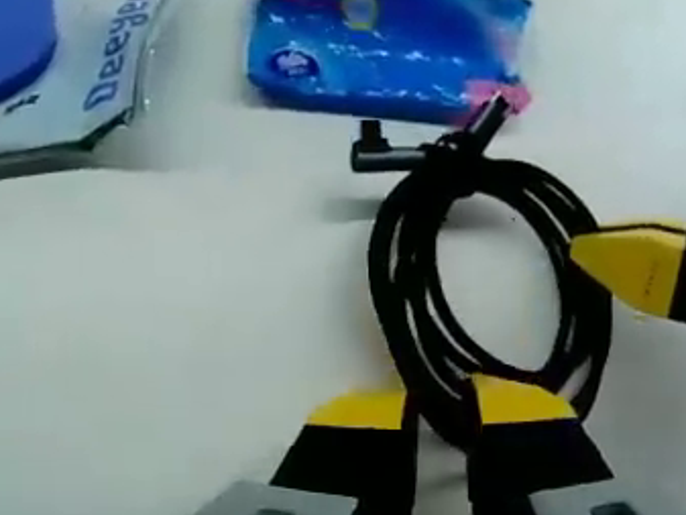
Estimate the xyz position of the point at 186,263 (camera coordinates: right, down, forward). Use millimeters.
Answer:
(-49, 3, 128)

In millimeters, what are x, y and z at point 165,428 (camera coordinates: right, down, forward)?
(-52, 50, 111)

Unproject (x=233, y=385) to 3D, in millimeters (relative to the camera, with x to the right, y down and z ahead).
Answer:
(-33, 38, 121)

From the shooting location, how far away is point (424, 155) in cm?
13.8

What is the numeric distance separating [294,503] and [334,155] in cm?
12.1

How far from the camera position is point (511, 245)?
16.6cm

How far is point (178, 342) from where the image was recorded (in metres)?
0.120

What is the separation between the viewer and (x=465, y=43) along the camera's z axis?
0.182 meters

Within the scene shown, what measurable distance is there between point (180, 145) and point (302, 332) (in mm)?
75

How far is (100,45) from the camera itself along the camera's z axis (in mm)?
125

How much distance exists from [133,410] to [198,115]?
101mm

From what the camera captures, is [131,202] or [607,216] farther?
[607,216]

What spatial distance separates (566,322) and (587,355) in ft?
0.052

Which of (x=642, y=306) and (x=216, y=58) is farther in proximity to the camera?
(x=216, y=58)

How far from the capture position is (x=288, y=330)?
0.430 feet

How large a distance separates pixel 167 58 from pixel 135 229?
0.072 meters

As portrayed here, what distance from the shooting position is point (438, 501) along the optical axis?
124 mm

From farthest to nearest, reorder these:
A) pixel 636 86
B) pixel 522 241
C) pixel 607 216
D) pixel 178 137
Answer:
pixel 636 86
pixel 607 216
pixel 522 241
pixel 178 137

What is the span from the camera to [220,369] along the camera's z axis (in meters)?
0.121

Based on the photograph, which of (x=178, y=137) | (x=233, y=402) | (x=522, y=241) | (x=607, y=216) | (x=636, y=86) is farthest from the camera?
(x=636, y=86)

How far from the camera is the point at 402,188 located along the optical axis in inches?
5.60

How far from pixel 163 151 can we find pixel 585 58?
0.898ft
